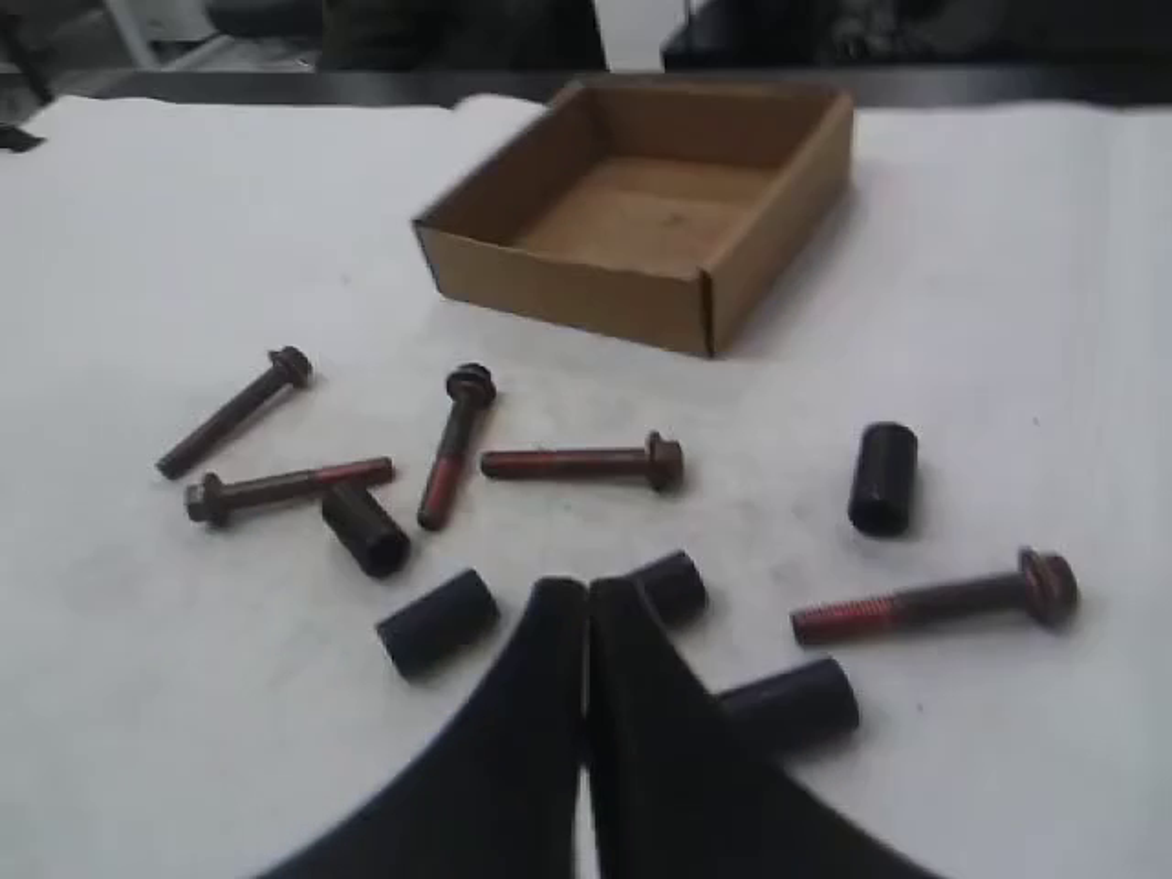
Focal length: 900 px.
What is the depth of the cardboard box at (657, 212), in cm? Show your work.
Physical size ~ 16.9 cm
Opposite edges: (446, 195), (813, 225)
Size in pixels = sqrt((813 - 446)**2 + (225 - 195)**2) = 368 px
Depth = focal length * physical size / size in pixels = 900 * 16.9 / 368 = 41.3 cm
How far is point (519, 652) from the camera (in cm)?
9.5
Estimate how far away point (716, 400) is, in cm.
34.1
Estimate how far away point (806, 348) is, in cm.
35.4
